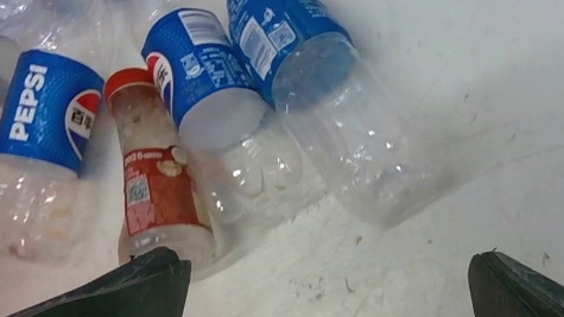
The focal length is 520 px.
Still short of the blue label @ (52, 101) after the jaws advance 0.24 m straight ahead?
Answer:
nope
Would you say the red label @ (164, 203) is left or right of the gripper?
Answer:
left
State whether the blue label @ (52, 101) appears left or right of the gripper.
Answer:
left
How far should I advance the hand so its fingertips are level with the red label @ (164, 203)?
Answer:
approx. 0.104 m
